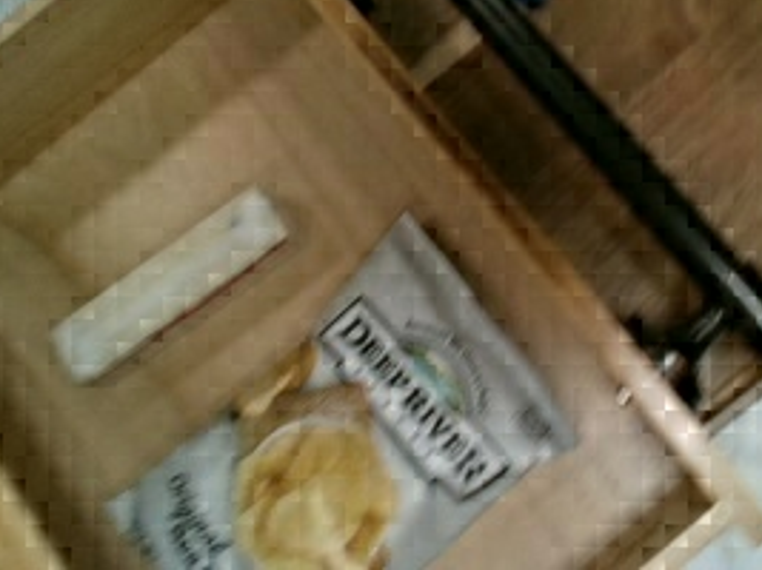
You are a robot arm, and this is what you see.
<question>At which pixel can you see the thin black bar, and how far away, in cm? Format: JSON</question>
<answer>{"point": [617, 155], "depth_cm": 37.0}</answer>
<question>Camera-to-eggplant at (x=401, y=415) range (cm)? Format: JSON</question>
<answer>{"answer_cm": null}</answer>
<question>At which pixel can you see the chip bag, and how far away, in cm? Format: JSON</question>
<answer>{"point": [361, 471], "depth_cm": 37.5}</answer>
